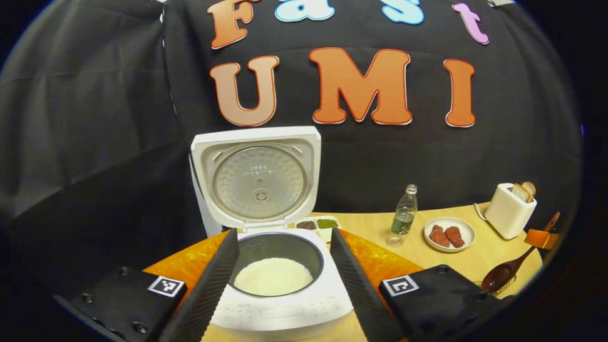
Prompt: I'd like the distance from the camera to the point at <433, 62>.
(a) 89 centimeters (b) 50 centimeters
Response: b

Prompt: How far does the camera sit from the point at <349, 164>?
(a) 186 centimeters (b) 116 centimeters (c) 73 centimeters (d) 296 centimeters
Response: c

Prompt: What's the length of the vector from the point at <247, 17> to the point at <136, 104>?
(a) 35 centimeters (b) 62 centimeters (c) 20 centimeters
Response: b

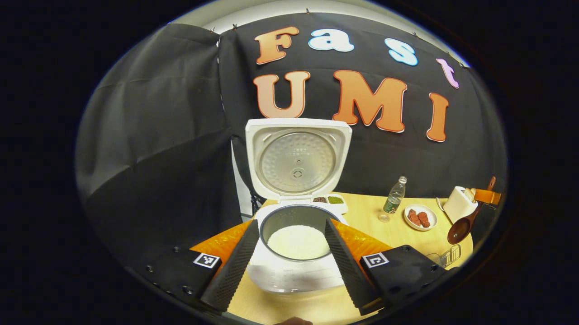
Prompt: I'd like the distance from the camera to the point at <314, 123>.
(a) 57 centimeters (b) 15 centimeters (c) 29 centimeters (d) 112 centimeters
Response: c

Prompt: How far does the camera sit from the point at <303, 268>?
(a) 36 centimeters (b) 19 centimeters (c) 10 centimeters
Response: b

Prompt: What's the length of the vector from the point at <349, 181> to the point at <314, 123>?
(a) 54 centimeters (b) 105 centimeters
Response: a

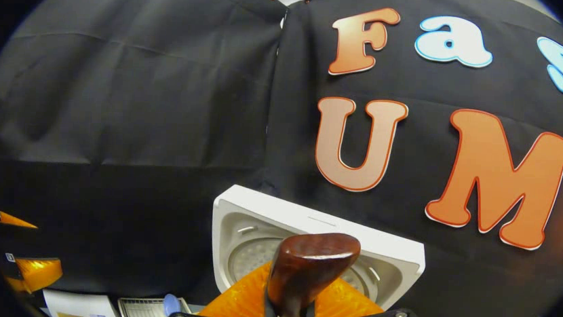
Prompt: I'd like the distance from the camera to the point at <317, 141>.
(a) 18 centimeters (b) 35 centimeters (c) 9 centimeters (d) 68 centimeters
Response: d

Prompt: How far does the camera sit from the point at <162, 83>?
(a) 131 centimeters (b) 65 centimeters
Response: b

Prompt: What's the length of the vector from the point at <162, 83> to the point at <279, 80>?
(a) 26 centimeters (b) 14 centimeters (c) 8 centimeters (d) 46 centimeters
Response: d

